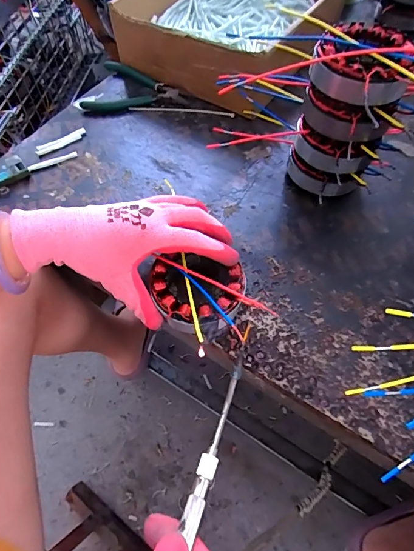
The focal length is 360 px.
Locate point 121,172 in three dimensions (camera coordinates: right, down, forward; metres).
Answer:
(-0.105, -0.127, 0.438)

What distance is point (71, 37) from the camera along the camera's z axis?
1.168 metres

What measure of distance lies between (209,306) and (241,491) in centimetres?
61.2

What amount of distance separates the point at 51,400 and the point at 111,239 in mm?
710

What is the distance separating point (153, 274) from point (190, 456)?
601 mm

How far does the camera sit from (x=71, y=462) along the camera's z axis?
2.597ft

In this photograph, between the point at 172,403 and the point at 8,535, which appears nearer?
the point at 8,535

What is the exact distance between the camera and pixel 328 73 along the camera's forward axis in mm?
310

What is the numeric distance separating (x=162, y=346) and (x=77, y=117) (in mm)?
583

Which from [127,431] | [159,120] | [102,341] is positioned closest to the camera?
[159,120]

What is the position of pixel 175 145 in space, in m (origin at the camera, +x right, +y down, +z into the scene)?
(-0.041, -0.166, 0.457)

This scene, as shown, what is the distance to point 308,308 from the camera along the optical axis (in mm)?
356

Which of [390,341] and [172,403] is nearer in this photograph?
[390,341]

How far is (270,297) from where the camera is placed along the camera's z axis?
1.183ft

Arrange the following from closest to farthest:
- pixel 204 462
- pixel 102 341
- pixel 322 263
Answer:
pixel 204 462
pixel 322 263
pixel 102 341

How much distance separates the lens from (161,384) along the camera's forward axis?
870 millimetres

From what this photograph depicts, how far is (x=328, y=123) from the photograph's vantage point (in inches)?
13.36

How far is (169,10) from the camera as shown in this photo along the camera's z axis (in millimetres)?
542

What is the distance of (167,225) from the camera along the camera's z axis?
0.301 meters

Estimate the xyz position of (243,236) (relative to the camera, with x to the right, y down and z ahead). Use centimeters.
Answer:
(3.9, -4.2, 39.3)

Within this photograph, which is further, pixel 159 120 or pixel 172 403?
pixel 172 403

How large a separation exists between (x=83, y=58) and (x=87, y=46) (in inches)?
1.67

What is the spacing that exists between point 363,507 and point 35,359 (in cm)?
74.1
